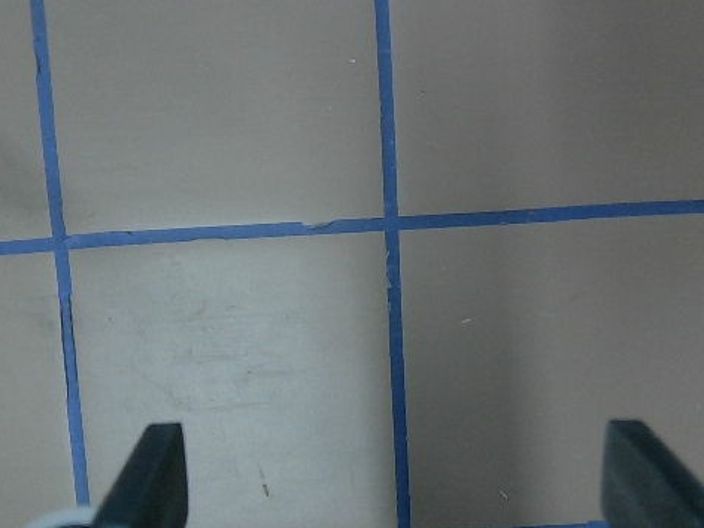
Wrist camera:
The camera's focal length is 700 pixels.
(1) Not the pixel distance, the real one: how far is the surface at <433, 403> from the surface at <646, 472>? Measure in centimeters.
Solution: roughly 40.0cm
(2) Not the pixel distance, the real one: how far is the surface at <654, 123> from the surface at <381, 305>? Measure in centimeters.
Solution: roughly 23.3cm
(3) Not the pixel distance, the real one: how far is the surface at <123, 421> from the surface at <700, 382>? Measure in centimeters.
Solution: roughly 42.9cm
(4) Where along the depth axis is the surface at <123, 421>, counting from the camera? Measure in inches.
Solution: roughly 20.4in
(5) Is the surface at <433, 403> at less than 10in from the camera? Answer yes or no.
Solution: no
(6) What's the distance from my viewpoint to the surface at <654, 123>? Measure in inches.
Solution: roughly 19.6in
